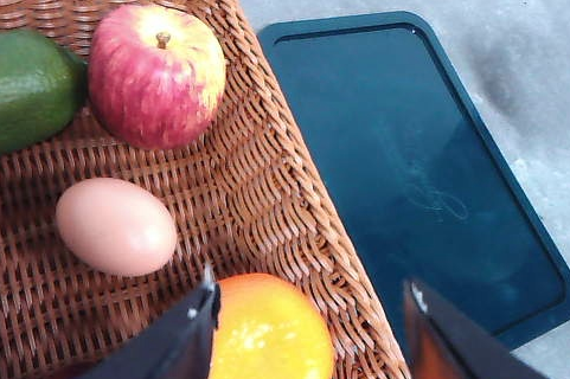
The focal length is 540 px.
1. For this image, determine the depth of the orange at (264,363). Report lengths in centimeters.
22.7 cm
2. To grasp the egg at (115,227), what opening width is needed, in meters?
0.054 m
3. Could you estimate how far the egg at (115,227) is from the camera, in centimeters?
25.1 cm
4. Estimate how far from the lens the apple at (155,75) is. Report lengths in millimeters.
263 mm
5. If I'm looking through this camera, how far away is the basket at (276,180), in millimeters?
297 mm
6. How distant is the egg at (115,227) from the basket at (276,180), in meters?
0.087 m
